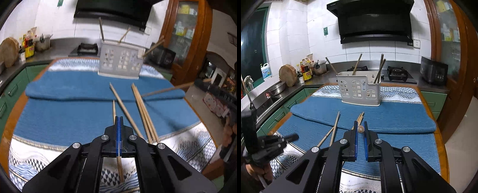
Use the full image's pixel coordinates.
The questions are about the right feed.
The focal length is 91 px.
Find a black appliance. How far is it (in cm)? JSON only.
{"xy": [433, 71], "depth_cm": 56.2}
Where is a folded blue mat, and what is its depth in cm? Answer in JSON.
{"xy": [396, 119], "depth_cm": 31.8}
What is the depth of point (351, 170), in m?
0.187
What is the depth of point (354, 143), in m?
0.080
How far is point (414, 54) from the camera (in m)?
0.892
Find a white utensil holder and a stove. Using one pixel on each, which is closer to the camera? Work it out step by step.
White utensil holder: pixel (359, 89), depth ≈ 38.3 cm
Stove: pixel (398, 73), depth ≈ 83.0 cm
Depths: 38.3 < 83.0
Answer: white utensil holder
